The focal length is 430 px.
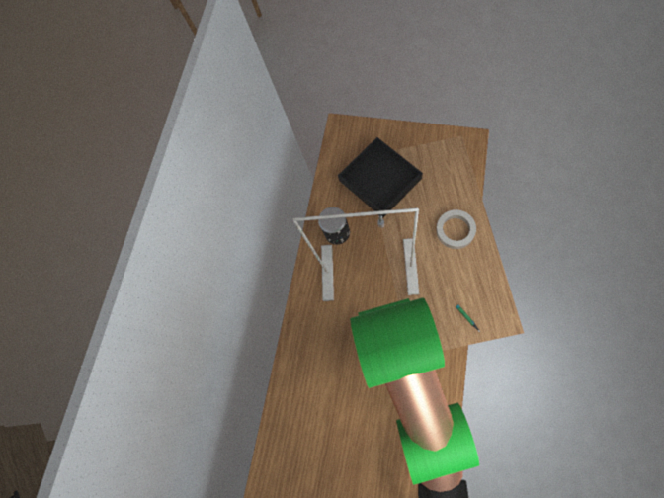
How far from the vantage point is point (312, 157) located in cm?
226.4

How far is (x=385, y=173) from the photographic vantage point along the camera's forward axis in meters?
1.277

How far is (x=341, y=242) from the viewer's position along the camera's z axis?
1.220 meters

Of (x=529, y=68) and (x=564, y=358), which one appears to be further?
(x=529, y=68)

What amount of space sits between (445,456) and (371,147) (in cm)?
87.6

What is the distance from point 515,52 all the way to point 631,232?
1139mm

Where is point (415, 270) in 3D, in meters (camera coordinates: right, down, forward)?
(0.232, 0.058, 1.167)

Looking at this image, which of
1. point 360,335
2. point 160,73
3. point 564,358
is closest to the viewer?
point 360,335

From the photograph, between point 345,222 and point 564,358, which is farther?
point 564,358

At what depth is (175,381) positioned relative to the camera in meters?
0.998

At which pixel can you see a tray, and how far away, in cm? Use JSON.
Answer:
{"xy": [379, 176], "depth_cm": 127.7}

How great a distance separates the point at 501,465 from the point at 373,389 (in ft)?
3.256

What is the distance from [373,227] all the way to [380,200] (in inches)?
3.46

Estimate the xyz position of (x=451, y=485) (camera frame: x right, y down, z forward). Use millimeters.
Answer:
(210, 415, 739)

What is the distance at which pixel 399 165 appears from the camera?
4.192ft

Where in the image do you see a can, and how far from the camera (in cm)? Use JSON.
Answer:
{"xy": [334, 226], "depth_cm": 113.6}

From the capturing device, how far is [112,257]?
7.409ft

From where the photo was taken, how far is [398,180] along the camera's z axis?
1.264m

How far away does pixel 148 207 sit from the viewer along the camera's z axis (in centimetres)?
81.7
